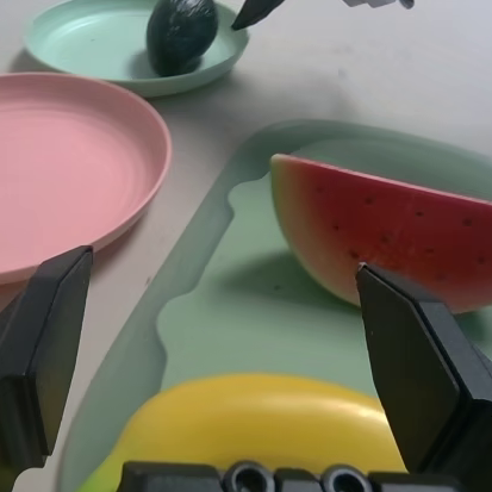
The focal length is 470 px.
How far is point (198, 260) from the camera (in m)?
0.25
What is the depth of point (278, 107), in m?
0.37
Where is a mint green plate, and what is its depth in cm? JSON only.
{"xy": [92, 36], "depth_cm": 44.8}
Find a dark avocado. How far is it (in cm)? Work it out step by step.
Position in the image: (181, 30)
Edges: (148, 29), (217, 29)
Size in the image = 217 - 148 = 69 px
Real size: about 6.0 cm
Depth = focal length * real size / size in the image = 470 * 6.0 / 69 = 40.9 cm
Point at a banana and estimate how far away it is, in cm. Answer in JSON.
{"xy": [276, 421], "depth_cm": 15.6}
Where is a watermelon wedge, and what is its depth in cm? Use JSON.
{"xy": [475, 251], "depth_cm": 19.3}
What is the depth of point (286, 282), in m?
0.24
